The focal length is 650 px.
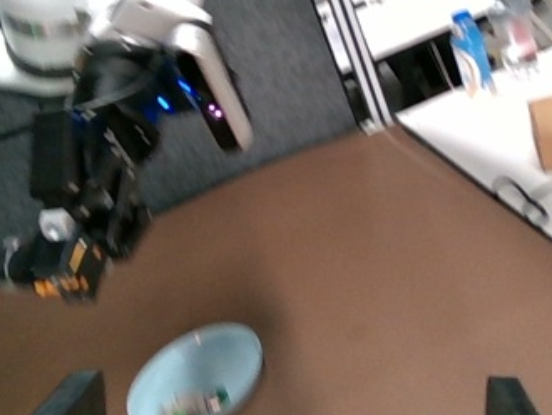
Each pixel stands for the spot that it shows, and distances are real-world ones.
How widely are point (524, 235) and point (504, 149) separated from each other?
0.28m

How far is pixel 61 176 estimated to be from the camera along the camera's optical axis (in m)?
0.49

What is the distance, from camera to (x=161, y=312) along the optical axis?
1.09m

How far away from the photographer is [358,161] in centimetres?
131.0

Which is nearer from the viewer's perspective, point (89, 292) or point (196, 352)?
point (89, 292)

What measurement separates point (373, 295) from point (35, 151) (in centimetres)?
52.8

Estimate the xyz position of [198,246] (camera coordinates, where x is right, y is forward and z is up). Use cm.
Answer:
(-14.3, 125.0, -7.2)

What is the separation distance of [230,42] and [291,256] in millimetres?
550

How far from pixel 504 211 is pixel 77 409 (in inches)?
35.01

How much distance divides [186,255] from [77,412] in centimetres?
109.8

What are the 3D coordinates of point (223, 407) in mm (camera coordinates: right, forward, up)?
(-60, 798, -235)

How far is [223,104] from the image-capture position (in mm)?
534

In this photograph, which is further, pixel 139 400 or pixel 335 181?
pixel 335 181

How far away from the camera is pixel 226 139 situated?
22.05 inches

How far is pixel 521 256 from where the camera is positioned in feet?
2.74

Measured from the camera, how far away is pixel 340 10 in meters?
1.33

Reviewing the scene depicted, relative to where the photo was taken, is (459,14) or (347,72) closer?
(459,14)

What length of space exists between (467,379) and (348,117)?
87.4 cm

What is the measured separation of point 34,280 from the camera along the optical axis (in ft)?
1.71

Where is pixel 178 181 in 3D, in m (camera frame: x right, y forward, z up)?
(-0.214, 1.467, 0.060)

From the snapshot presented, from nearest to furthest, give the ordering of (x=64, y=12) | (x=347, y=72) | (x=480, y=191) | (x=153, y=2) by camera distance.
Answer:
(x=153, y=2)
(x=64, y=12)
(x=480, y=191)
(x=347, y=72)

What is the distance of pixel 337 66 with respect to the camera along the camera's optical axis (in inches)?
56.38

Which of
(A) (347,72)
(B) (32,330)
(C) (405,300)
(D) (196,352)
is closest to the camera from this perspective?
(C) (405,300)
